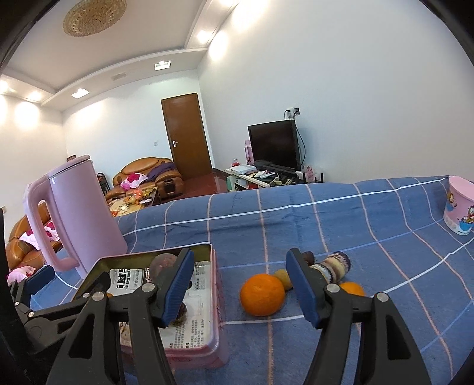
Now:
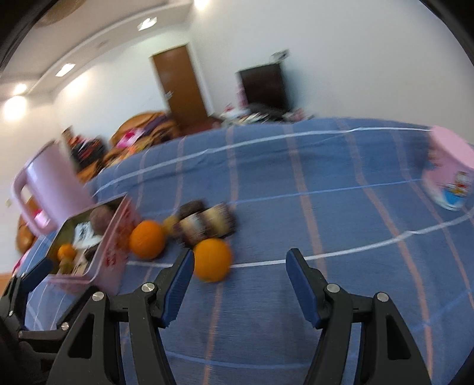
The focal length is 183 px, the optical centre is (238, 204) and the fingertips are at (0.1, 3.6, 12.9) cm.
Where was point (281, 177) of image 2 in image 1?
[360, 230]
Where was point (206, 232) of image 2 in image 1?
[332, 280]
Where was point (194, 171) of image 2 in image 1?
[279, 225]
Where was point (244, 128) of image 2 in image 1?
[318, 187]
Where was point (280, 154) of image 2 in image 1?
[357, 210]
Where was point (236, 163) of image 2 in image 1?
[323, 219]
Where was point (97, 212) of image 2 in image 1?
[168, 259]
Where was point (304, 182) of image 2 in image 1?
[376, 233]
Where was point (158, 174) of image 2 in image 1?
[234, 224]
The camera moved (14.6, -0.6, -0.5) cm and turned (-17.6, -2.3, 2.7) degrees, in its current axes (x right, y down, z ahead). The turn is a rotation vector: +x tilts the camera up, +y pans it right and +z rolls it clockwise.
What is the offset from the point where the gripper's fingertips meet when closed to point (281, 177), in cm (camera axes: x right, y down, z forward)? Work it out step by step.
In image 1: (360, 230)
Lens distortion: too large to triangulate
Estimated depth ≈ 24.0 cm
Right of the camera ≈ 5.8 cm
Down from the camera ≈ -3.5 cm
From the fingertips = (right, down, depth) − fingertips = (5.8, -3.5, 24.0) − (0.1, 3.6, 12.9) = (5.7, -7.1, 11.1) cm
Is that point where the fingertips would close? no
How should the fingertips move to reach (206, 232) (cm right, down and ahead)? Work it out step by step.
In image 1: (332, 280)
Lens distortion: too large to triangulate
Estimated depth ≈ 18.3 cm
Right of the camera = (x − centre x) × depth ÷ focal length = (206 − 238) × 18.3 ÷ 183 = -3.2 cm
Down from the camera = (y − centre y) × depth ÷ focal length = (232 − 204) × 18.3 ÷ 183 = 2.8 cm
From the fingertips = (right, down, depth) − fingertips = (-3.2, 2.8, 18.3) − (0.1, 3.6, 12.9) = (-3.3, -0.8, 5.4) cm
Is that point where the fingertips would close? no
